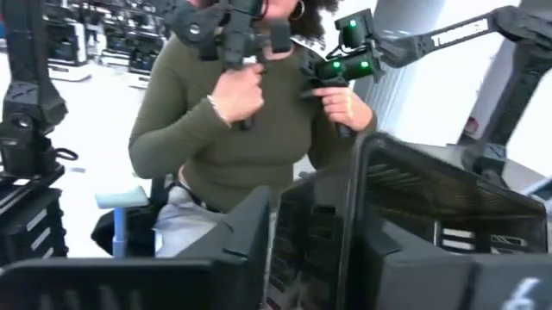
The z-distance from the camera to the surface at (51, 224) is 483 mm.
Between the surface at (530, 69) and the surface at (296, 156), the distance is 516 mm.
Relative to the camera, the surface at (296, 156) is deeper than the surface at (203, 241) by 589 mm.
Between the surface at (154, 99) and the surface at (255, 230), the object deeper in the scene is the surface at (154, 99).
